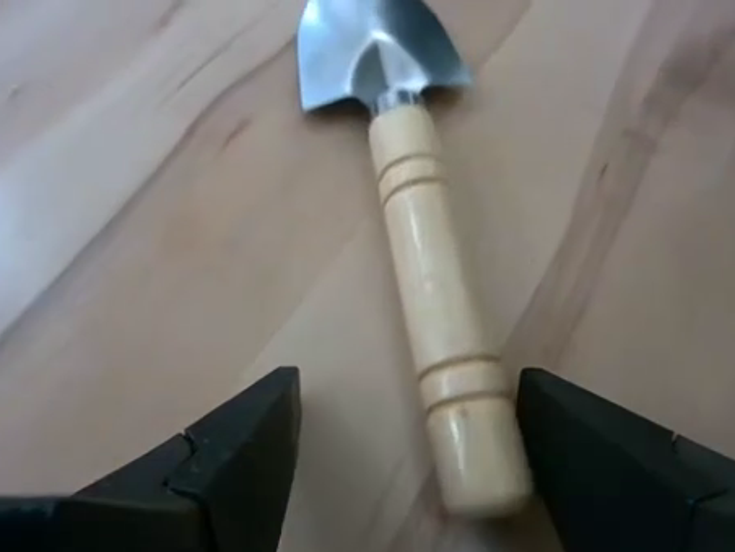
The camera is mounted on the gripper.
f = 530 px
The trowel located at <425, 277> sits 11.8 cm from the camera.
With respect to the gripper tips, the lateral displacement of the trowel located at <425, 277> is 0.3 cm right.
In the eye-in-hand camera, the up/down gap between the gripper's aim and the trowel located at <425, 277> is 1.9 cm up.
